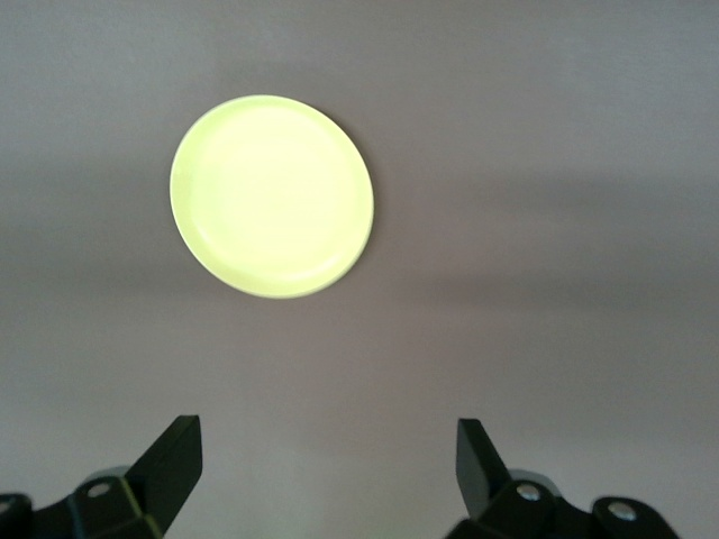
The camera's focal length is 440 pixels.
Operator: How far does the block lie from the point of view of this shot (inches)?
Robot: no block visible
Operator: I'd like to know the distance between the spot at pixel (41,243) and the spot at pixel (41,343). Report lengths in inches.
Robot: 4.8
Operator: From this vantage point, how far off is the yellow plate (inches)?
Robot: 16.0
